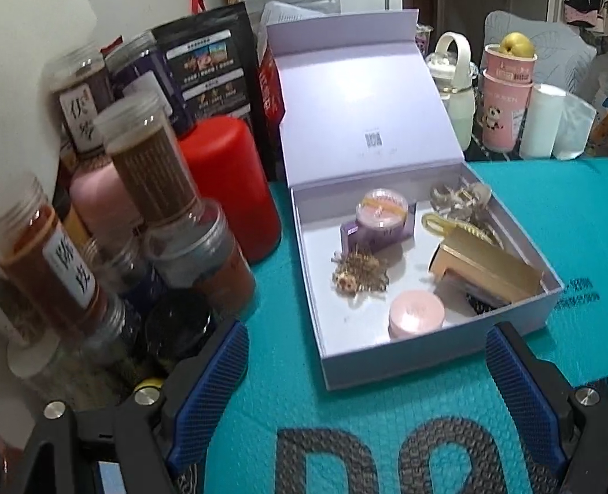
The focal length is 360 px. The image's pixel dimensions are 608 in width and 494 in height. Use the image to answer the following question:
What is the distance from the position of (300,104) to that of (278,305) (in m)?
0.255

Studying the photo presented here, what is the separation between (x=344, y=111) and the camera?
0.431 meters

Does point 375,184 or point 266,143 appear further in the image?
point 266,143

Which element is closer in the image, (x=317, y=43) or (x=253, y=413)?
(x=253, y=413)

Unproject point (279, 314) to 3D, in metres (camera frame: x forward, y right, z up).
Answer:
(0.359, -0.026, -0.069)

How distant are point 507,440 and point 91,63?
0.479 metres

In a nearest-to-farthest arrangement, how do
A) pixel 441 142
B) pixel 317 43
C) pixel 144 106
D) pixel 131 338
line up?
pixel 144 106 < pixel 131 338 < pixel 441 142 < pixel 317 43

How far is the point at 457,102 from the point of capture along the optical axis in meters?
0.452

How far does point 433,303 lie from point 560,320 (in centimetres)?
14.1

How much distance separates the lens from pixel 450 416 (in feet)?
0.823

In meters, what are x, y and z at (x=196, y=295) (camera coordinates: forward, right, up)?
(0.289, -0.091, -0.041)

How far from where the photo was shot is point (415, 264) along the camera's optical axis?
0.372 metres

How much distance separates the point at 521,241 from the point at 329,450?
270 millimetres

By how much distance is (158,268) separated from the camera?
0.999ft

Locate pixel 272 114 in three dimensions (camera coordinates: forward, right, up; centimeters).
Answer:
(44.8, -4.6, 17.3)

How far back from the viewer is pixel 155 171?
10.20 inches

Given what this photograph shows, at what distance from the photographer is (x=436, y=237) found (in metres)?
0.395

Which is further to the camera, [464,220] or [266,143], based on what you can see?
[266,143]

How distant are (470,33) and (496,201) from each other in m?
3.098

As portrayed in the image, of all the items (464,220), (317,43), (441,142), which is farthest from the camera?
(317,43)

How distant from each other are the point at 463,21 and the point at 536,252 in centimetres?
331.4

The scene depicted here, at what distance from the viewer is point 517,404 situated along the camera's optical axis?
79 millimetres

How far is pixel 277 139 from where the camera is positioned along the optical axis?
1.480ft
